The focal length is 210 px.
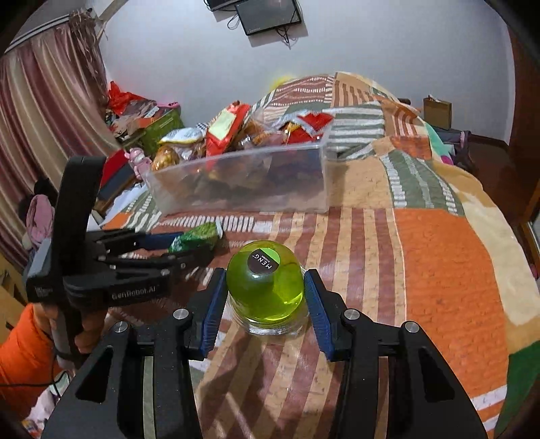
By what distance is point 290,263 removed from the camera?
0.11 meters

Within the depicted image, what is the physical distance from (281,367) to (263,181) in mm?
165

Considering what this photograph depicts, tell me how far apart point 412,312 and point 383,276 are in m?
0.04

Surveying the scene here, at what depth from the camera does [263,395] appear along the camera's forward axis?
97 millimetres

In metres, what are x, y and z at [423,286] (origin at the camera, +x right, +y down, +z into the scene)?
(0.118, 0.046, 0.116)

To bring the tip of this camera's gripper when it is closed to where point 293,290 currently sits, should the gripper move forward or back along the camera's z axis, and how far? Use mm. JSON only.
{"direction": "back", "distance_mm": 20}

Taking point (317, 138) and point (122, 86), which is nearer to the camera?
point (317, 138)

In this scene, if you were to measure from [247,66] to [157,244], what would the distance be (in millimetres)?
1581

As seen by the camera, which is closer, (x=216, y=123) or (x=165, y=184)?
(x=216, y=123)

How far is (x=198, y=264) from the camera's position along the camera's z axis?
191mm

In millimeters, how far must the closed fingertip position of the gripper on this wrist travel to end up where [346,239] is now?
89

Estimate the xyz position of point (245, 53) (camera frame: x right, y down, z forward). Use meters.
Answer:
(-0.139, -1.258, 1.150)

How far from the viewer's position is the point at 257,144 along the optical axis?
20.9 cm

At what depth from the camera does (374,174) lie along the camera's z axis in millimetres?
223

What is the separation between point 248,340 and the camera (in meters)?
0.13

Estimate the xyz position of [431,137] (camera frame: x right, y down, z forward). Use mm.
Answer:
(364, -188, 313)

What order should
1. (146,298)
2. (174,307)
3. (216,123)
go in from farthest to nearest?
(216,123)
(174,307)
(146,298)

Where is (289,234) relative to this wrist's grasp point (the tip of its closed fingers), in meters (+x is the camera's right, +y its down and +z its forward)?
(0.023, -0.026, 0.072)

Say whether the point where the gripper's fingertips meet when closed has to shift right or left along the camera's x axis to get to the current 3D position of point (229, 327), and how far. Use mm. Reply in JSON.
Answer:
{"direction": "left", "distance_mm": 27}

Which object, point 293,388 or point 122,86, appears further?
point 122,86

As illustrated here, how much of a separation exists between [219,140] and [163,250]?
0.15m

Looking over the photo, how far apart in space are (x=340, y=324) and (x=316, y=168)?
0.14 metres

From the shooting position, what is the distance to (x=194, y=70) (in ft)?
4.28

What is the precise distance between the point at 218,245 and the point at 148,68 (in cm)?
207.8

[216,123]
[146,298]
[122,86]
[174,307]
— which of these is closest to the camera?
[146,298]

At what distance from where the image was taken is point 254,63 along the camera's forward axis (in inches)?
47.57

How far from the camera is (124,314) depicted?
0.577 ft
